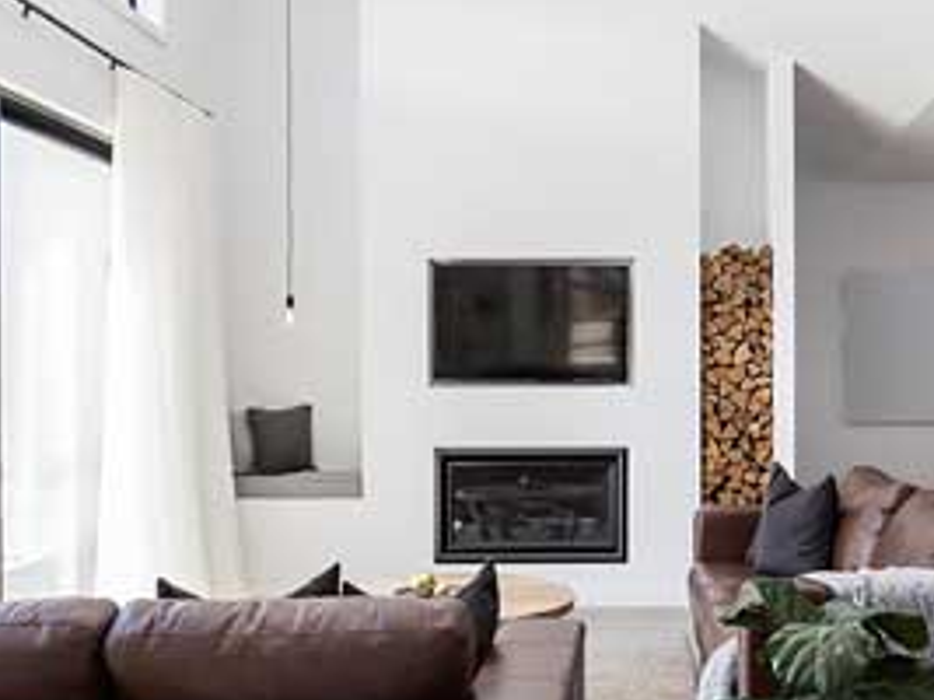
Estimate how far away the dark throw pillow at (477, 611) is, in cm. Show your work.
Endpoints: (477, 568), (486, 660)
Physical size ≈ 19.3 cm
Apparent size = √((486 - 477)² + (660 - 568)²) = 92 px
Focal length ≈ 1200 px
Distance = focal length × physical size / apparent size = 1200 × 19.3 / 92 = 251.7 cm
